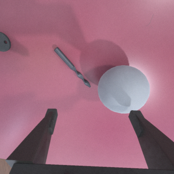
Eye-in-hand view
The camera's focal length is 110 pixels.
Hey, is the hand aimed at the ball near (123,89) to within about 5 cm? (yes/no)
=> Yes
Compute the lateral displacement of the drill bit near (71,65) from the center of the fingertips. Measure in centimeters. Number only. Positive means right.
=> -2.5
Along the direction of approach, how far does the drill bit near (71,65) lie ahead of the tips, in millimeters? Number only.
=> 59
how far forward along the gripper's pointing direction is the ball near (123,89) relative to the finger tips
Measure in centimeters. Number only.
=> 1.5
